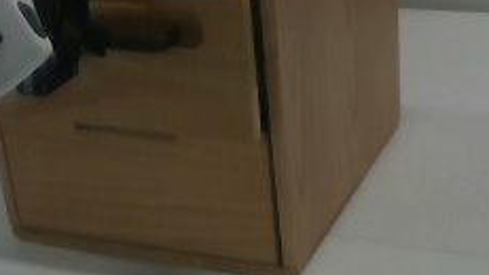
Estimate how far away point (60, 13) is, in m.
1.094
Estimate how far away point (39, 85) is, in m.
1.087
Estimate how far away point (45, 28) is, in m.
1.038
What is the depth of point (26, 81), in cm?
109.0
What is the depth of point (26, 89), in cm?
109.4
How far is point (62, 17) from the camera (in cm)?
109.8
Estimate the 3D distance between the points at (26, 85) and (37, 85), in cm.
1.0
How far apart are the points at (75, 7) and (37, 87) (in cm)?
7.9
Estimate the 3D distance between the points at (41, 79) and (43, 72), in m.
0.006
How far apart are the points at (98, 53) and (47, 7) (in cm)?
13.3
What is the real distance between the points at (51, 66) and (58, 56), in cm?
1.1
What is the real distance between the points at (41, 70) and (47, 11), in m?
0.075
